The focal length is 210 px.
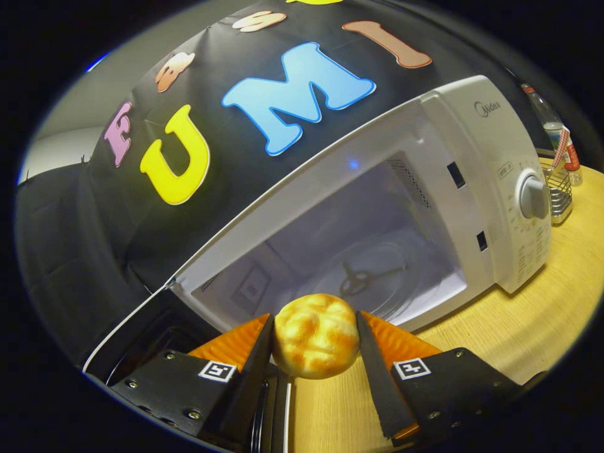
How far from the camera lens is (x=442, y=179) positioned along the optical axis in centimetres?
12.7

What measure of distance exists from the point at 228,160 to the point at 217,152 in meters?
0.047

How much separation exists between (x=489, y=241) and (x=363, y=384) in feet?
0.709

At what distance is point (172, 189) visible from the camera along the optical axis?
0.575 m

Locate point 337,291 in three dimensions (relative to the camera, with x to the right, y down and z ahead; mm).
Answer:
(52, 111, 288)

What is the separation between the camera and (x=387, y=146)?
12.3 centimetres

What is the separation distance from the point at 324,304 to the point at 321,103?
51.9 cm

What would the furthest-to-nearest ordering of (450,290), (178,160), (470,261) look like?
(178,160), (450,290), (470,261)

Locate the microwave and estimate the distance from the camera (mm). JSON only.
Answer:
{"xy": [474, 163], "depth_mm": 105}

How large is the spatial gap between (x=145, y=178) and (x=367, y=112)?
769 mm

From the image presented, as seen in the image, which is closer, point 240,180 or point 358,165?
point 358,165

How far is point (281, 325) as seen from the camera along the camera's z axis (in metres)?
0.118

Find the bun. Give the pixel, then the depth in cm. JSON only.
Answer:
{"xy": [316, 336], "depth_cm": 10.7}

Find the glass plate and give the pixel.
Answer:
[376,277]

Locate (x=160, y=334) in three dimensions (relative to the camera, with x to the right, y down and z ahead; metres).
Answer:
(-0.136, 0.112, 0.132)

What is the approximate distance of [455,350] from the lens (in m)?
0.055

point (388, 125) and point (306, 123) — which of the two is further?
point (306, 123)

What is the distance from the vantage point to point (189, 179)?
1.834 feet

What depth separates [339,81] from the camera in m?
0.396

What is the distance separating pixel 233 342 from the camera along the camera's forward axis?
0.092 metres
